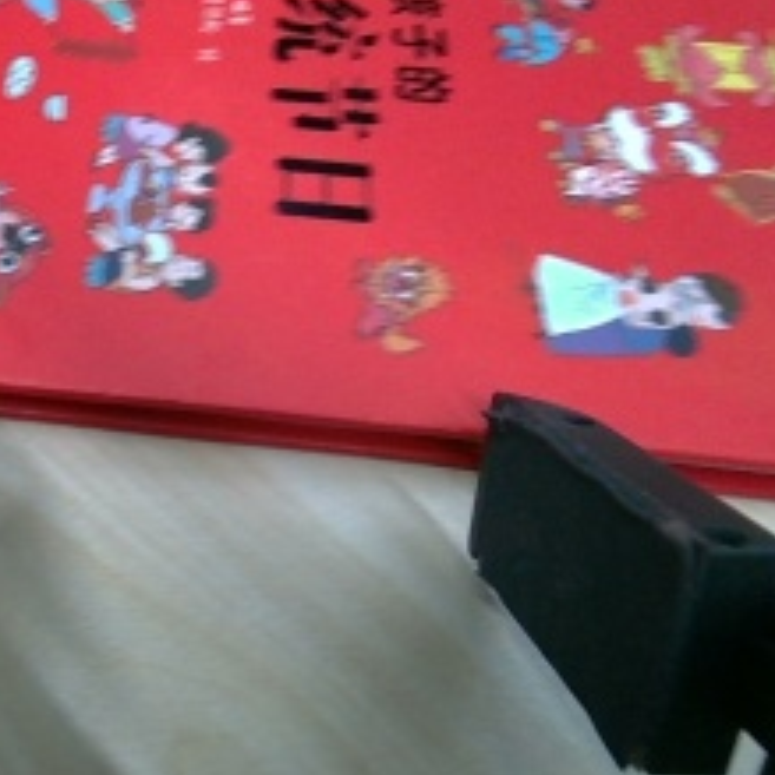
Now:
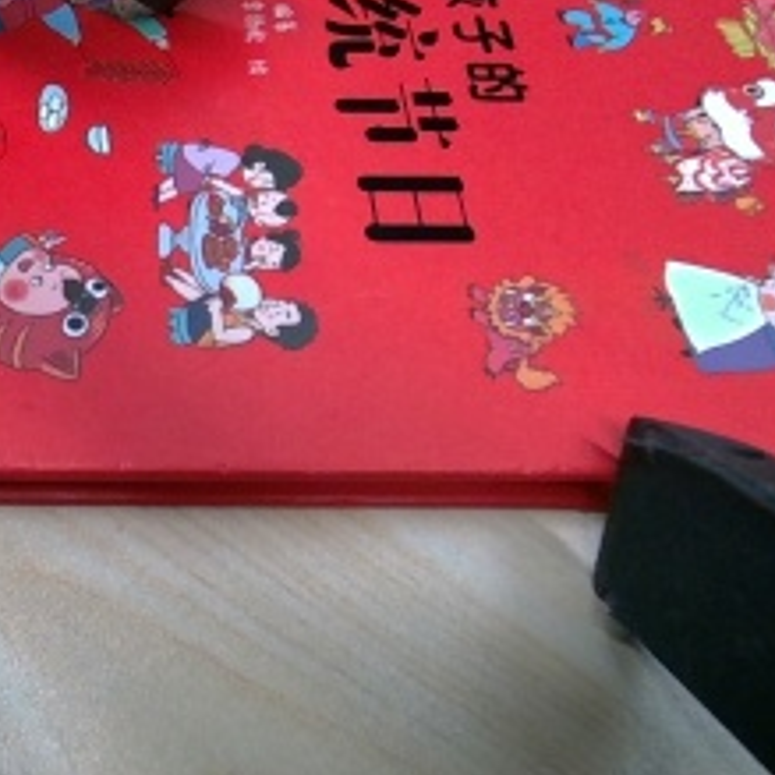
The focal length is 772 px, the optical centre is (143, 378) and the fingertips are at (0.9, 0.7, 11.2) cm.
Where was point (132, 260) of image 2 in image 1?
[65, 212]
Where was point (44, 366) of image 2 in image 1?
out of view
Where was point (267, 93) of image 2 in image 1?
[211, 78]
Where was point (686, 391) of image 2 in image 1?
[533, 367]
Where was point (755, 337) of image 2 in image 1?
[607, 327]
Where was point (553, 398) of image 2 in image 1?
[412, 361]
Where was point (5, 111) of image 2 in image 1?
out of view
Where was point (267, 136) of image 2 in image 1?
[204, 116]
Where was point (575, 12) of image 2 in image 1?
[509, 27]
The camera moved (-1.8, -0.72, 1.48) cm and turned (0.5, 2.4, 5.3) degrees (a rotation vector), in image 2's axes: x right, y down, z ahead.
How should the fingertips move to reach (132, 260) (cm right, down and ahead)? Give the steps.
In image 1: (65, 212)
Lens distortion: small
Corrected for the turn = (65, 212) rotated by (-0.5, -2.4, -5.3) degrees = (18, 228)
Disparity in x = 18 - 132 = -114 px
Pixels from centre = 18 - 143 = -125 px
Depth = (focal length * move right - pixels from centre * move ahead) / disparity = (772 * (-1.8) - (-125) * 1.48) / (-114) = (-1389.6 - (-185)) / (-114) = -1204.6 / (-114) = 10.6 cm
Right of the camera = (x - centre x) * depth / focal length = (132 - 143) * 10.6 / 772 = -0.2 cm
Down from the camera = (y - centre y) * depth / focal length = (260 - 378) * 10.6 / 772 = -1.6 cm
From the fingertips = (right, down, depth) - fingertips = (-0.2, -1.6, 10.6) - (0.9, 0.7, 11.2) = (-1.1, -2.3, -0.6) cm
Would the fingertips close on that exact spot? no
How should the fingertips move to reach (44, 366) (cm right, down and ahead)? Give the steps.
In image 1: out of view, so can't triangulate
Depth: about 9.8 cm
Right of the camera = (x - centre x) * depth / focal length = (44 - 143) * 9.8 / 772 = -1.3 cm
Down from the camera = (y - centre y) * depth / focal length = (366 - 378) * 9.8 / 772 = -0.2 cm
From the fingertips = (right, down, depth) - fingertips = (-1.3, -0.2, 9.8) - (0.9, 0.7, 11.2) = (-2.2, -0.9, -1.4) cm
Would the fingertips close on that exact spot? maybe
